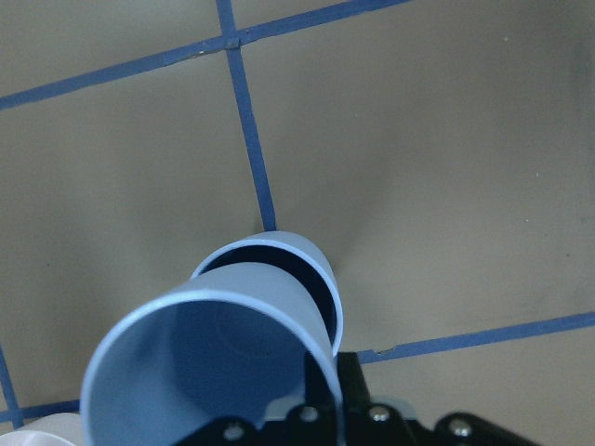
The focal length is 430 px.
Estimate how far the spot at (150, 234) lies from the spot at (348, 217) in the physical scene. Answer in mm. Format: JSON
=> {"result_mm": 144}
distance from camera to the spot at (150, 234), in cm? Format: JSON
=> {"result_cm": 31.6}
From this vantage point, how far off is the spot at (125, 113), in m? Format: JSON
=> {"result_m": 0.307}
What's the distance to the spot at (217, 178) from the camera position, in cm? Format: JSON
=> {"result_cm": 30.6}
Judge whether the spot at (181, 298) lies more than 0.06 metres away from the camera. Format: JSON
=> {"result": true}
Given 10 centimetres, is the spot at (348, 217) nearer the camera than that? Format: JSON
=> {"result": false}
